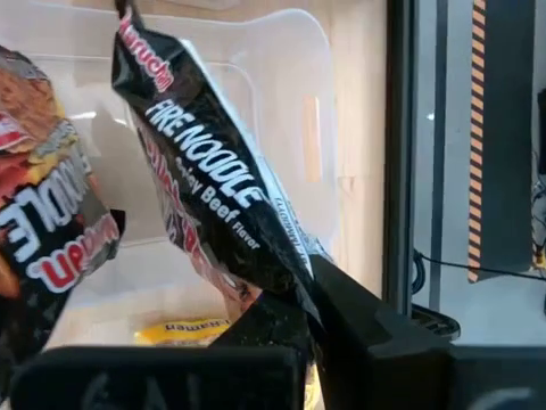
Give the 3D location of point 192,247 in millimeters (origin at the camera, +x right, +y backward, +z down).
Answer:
(-24, -111, 13)

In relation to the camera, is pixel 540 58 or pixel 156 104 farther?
pixel 540 58

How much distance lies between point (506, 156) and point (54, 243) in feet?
6.88

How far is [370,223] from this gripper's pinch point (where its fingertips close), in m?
0.24

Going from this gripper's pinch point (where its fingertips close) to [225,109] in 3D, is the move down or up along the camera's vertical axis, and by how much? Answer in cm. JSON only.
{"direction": "up", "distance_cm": 4.7}

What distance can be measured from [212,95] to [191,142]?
1.7cm

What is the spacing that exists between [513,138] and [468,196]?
0.44 metres

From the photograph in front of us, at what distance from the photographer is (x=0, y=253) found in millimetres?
114

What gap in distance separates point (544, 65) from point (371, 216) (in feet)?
7.26

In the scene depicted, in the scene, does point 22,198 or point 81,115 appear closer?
point 22,198

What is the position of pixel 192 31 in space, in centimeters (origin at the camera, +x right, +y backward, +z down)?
(-5.5, -25.0, -11.8)

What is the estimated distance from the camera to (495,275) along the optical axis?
1835 millimetres

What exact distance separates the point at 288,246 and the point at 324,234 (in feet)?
0.75

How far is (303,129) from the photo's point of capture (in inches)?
11.66

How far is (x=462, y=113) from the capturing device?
5.423ft

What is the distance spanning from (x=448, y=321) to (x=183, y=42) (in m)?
0.35

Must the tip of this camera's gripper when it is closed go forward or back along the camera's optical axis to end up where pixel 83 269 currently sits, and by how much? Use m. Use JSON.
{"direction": "forward", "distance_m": 0.036}

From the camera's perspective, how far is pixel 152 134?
0.11 metres

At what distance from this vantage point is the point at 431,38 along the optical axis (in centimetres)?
153.9

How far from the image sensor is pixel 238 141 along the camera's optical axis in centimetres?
10.2

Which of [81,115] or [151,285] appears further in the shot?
[151,285]

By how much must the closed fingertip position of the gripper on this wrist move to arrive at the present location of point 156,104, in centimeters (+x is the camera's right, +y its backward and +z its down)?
(-4.5, -0.4, -5.1)

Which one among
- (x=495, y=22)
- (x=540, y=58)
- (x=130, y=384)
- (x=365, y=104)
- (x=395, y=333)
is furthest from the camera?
(x=540, y=58)

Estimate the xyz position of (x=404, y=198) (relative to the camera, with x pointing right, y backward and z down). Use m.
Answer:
(0.118, -0.334, -0.006)

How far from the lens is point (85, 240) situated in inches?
5.86

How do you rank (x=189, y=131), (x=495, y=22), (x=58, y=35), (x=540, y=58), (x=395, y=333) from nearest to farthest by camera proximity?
1. (x=395, y=333)
2. (x=189, y=131)
3. (x=58, y=35)
4. (x=495, y=22)
5. (x=540, y=58)

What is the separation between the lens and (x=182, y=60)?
0.12m
